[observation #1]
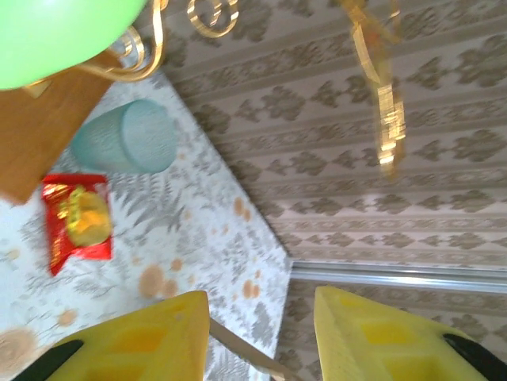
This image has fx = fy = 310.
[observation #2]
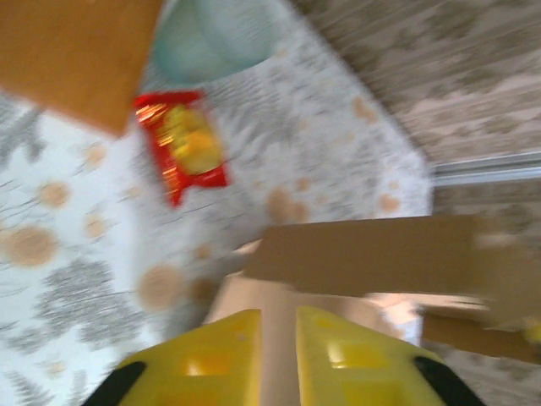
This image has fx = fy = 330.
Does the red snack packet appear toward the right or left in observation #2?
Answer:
left
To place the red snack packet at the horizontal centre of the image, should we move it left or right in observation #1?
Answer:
right
